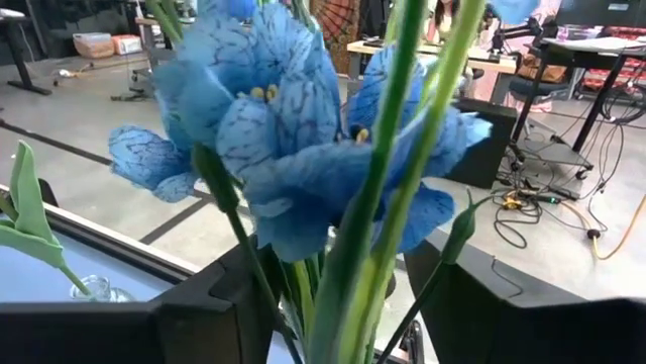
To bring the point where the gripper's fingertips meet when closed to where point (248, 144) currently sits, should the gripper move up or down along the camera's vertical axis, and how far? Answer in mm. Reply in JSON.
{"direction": "up", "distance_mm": 26}

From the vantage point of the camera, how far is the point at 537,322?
0.052 meters

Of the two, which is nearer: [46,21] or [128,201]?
[128,201]

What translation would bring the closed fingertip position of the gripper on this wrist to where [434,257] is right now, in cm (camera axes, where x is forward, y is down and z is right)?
(-2.5, 0.2, 1.9)

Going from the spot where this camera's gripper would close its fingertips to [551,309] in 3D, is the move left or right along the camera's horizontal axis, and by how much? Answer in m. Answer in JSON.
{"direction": "right", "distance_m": 0.026}

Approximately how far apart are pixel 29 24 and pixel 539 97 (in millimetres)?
5752

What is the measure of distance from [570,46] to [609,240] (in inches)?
52.41

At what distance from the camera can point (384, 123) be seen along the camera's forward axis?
0.209ft

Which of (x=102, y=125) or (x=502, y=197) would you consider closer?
(x=502, y=197)

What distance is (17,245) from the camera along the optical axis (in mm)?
204

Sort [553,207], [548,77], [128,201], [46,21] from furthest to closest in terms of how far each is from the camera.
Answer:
[46,21], [548,77], [553,207], [128,201]

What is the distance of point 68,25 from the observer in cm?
446.0

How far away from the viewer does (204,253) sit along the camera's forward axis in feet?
5.463

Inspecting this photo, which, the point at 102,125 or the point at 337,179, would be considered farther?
the point at 102,125

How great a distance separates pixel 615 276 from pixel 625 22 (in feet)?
5.542

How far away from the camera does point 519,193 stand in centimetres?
232.7

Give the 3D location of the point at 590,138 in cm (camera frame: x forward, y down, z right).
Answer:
(301.5, -37.4, 250.8)

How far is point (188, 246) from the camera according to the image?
170.1cm

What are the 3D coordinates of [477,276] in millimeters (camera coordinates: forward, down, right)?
(68, 20, 33)

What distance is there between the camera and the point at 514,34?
8.431 feet

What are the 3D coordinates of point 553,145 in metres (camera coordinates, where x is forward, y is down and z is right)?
(2.825, -0.289, 2.021)

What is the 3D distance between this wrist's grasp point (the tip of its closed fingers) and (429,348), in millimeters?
331

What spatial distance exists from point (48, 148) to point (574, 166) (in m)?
4.241

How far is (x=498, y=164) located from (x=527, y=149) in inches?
28.65

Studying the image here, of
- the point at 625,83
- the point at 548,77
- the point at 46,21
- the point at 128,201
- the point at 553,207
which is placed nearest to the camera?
the point at 128,201

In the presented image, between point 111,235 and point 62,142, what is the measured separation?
274.5 centimetres

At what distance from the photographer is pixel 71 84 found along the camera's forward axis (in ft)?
12.712
